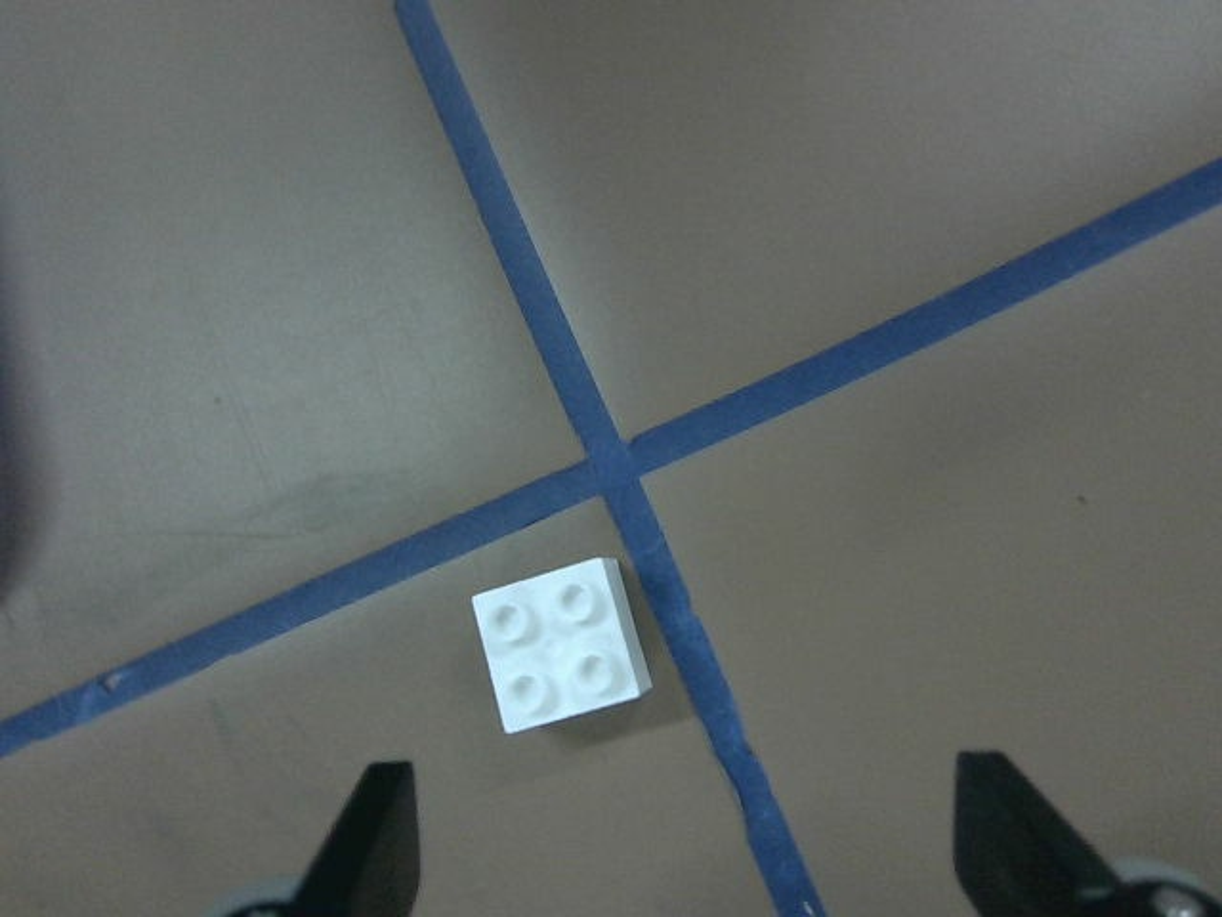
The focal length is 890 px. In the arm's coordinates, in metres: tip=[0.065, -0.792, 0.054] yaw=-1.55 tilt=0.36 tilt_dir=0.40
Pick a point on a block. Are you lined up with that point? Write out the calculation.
Block: at (558, 631)
Where the gripper would land: (696, 750)
Offset right in the picture ≈ -0.027 m
Offset up in the picture ≈ 0.028 m
Picture right, in the arm's axes = (cos(yaw), sin(yaw)) = (cos(-1.55), sin(-1.55)) = (0.021, -1.000)
Picture up, in the arm's axes = (-sin(yaw), cos(yaw)) = (1.000, 0.021)
Move = offset right × picture right + offset up × picture up = -0.027 × (0.021, -1.000) + 0.028 × (1.000, 0.021) = (0.027, 0.028) m
Goal = tip + move = (0.065, -0.792) + (0.027, 0.028) = (0.092, -0.764) m
Distance to move = √(0.027² + 0.028²) = 0.039 m
Lined up (within 0.02 m)? 0.039 ≥ 0.02, so no
